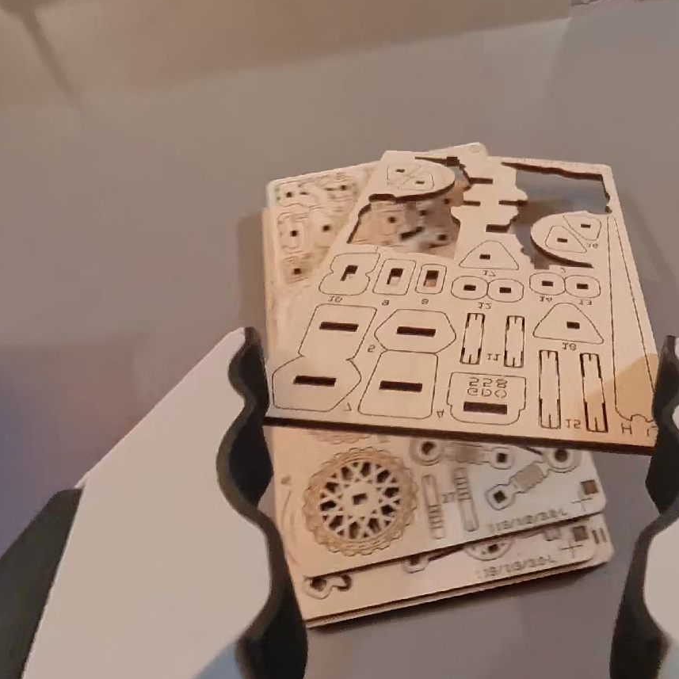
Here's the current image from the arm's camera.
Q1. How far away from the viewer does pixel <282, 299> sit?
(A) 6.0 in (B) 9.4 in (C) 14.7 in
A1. B

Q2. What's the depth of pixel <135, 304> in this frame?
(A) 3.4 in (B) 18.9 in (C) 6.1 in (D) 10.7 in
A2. D

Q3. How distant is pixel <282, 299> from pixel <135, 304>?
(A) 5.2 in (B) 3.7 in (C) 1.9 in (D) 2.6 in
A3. D

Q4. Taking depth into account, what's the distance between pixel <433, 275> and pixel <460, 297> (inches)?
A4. 0.5 in

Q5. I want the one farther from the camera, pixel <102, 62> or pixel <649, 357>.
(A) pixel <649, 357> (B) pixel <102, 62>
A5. B

